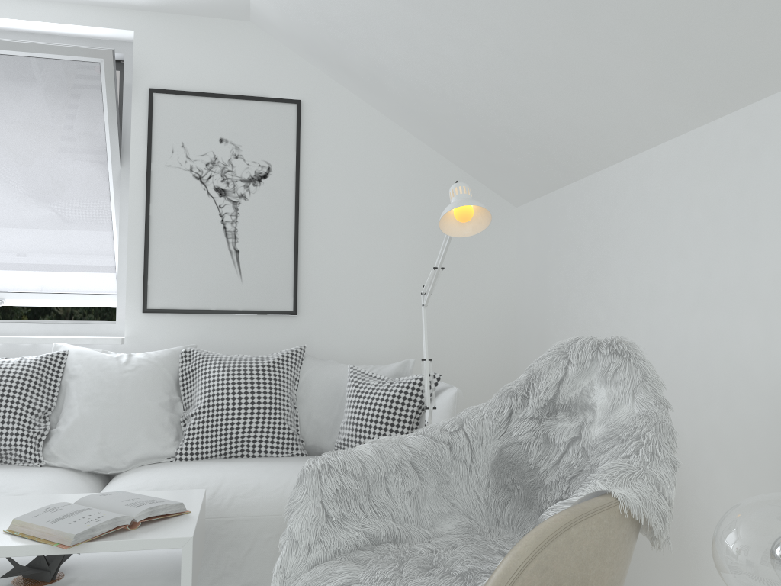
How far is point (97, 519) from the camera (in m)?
1.591
